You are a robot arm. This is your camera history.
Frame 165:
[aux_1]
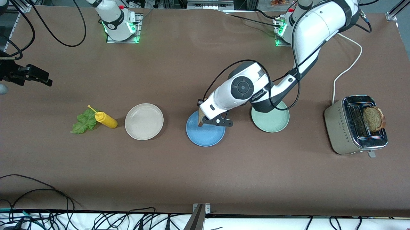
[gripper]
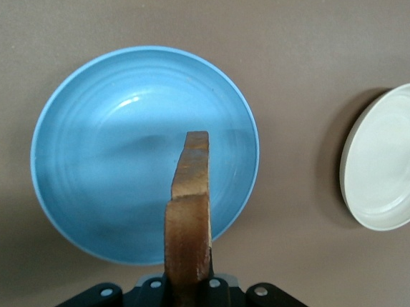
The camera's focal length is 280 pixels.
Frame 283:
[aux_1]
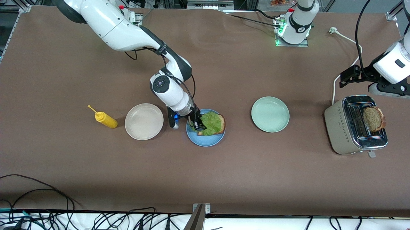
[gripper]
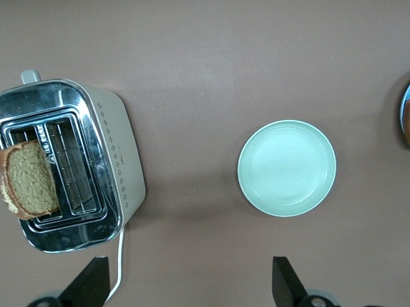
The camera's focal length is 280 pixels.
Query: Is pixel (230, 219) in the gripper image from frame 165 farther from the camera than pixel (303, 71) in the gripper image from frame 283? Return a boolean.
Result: false
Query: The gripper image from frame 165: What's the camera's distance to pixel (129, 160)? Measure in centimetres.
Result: 25.5 cm
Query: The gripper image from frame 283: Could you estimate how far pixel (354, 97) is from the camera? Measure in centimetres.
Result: 55.3 cm
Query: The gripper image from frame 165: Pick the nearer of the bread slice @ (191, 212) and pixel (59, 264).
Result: the bread slice @ (191, 212)
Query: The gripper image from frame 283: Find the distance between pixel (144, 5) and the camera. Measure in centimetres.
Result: 53.4 cm
